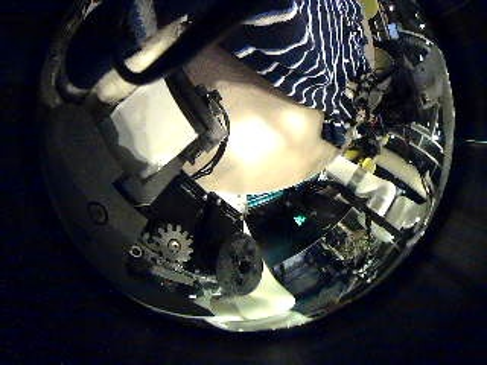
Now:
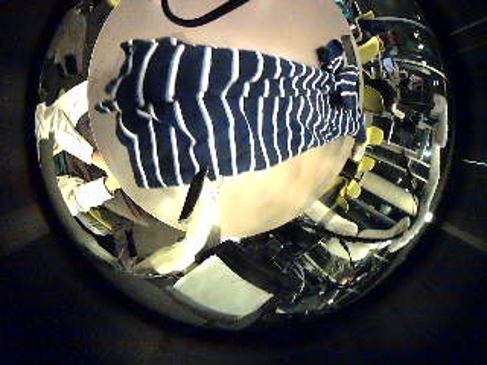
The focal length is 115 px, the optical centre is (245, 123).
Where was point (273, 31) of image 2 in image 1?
out of view
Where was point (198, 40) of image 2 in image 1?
out of view
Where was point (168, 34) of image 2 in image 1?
out of view
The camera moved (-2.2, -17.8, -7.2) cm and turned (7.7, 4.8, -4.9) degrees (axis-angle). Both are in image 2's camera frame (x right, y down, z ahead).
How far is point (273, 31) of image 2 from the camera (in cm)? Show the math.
In image 1: out of view, so can't triangulate
Estimated depth ≈ 15.7 cm
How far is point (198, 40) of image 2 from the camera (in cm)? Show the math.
In image 1: out of view, so can't triangulate
Estimated depth ≈ 12.0 cm
